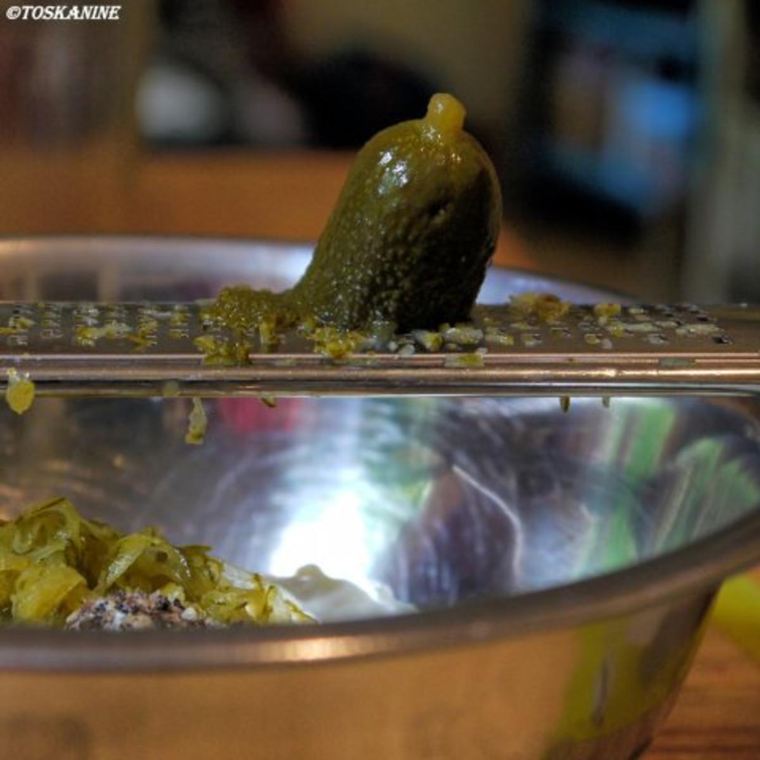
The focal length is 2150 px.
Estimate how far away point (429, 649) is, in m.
0.31
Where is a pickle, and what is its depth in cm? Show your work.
Position in the image: (407, 228)
Opposite edges: (348, 327), (464, 113)
Span in pixels = √((464 − 348)² + (327 − 113)²) = 243 px
True span ≈ 4.6 cm
Depth = focal length × true span / span in pixels = 2150 × 4.6 / 243 = 40.7 cm
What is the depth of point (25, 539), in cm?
40.5
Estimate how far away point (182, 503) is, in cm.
48.6
